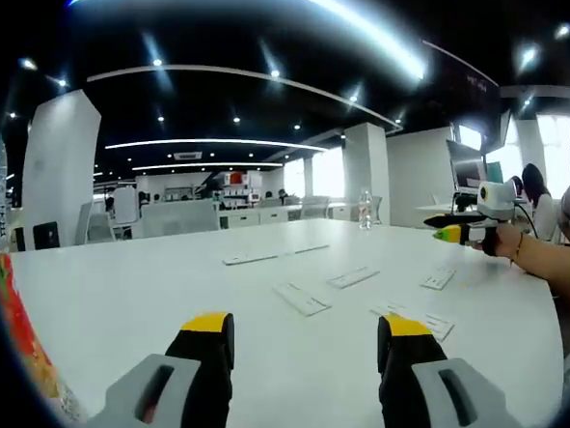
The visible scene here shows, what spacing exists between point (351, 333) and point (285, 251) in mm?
376

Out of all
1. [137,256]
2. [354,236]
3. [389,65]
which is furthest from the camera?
[389,65]

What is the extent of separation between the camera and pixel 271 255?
515mm

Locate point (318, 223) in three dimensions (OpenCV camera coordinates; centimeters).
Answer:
(18.3, 5.2, 109.9)

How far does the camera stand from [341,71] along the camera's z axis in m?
2.42

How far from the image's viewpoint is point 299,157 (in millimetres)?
6168

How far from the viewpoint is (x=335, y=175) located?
567.5 centimetres

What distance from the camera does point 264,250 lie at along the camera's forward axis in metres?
0.57

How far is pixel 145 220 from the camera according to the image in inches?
38.50

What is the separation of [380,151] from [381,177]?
616mm

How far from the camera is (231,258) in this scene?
0.50 metres

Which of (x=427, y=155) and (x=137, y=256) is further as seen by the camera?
(x=427, y=155)

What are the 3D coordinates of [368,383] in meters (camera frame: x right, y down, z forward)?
(0.063, 0.132, 0.109)

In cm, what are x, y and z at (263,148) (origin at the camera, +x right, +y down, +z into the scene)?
(-65.3, -195.7, 589.1)

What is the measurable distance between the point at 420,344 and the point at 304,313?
19.3 cm

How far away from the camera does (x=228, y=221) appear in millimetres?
2332

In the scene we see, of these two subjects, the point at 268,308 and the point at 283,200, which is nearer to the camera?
the point at 268,308

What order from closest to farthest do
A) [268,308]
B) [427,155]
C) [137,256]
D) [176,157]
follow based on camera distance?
[268,308] < [137,256] < [427,155] < [176,157]

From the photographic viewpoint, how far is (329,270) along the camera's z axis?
1.278 feet

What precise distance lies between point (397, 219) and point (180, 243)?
524.7 cm

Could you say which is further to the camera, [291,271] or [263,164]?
[263,164]

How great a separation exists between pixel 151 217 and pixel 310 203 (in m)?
2.07

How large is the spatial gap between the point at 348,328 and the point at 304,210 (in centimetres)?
251.3
